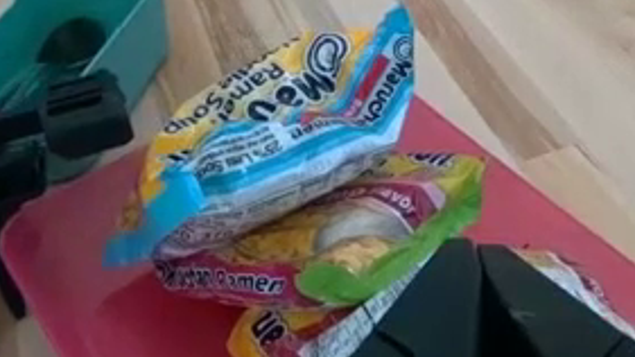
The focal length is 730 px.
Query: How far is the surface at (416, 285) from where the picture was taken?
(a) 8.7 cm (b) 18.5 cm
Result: a
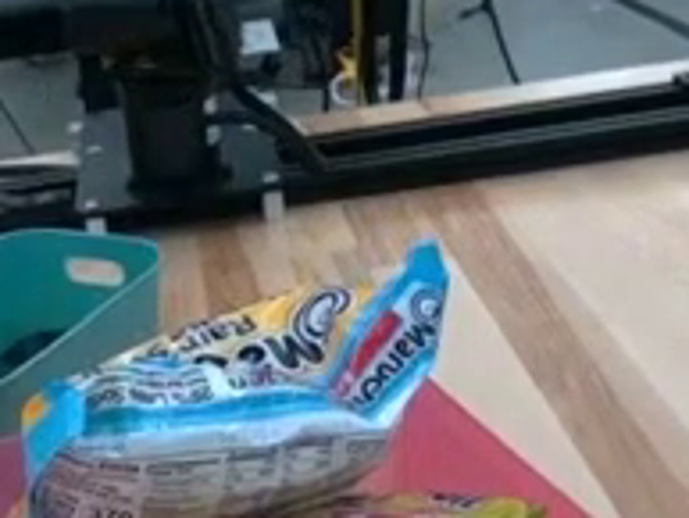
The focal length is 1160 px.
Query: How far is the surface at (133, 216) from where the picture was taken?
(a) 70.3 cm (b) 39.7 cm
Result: a
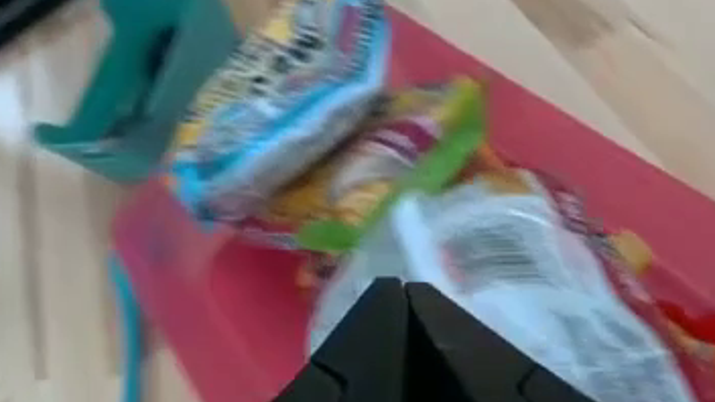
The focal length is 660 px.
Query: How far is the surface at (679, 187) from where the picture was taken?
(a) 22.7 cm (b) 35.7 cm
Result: a
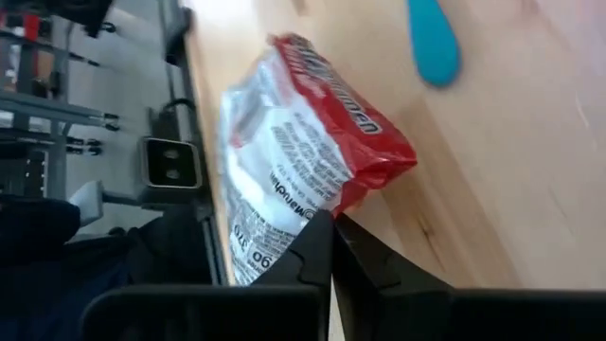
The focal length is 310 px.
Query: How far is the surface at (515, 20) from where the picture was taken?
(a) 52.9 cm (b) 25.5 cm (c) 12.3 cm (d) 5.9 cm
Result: c
